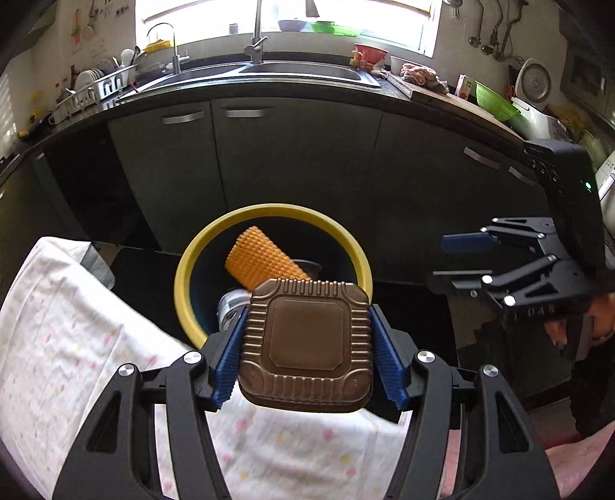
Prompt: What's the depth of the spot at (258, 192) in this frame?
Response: 65.7 centimetres

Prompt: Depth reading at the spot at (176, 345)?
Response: 16.5 centimetres

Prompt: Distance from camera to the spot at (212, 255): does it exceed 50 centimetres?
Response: no

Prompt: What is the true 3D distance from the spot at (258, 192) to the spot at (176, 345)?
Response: 55.4 centimetres

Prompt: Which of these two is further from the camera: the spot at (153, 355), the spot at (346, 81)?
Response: the spot at (346, 81)

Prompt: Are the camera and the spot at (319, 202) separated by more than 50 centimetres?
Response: yes

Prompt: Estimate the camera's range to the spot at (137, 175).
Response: 62.2 centimetres

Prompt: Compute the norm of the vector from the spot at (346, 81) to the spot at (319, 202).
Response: 34.6 centimetres

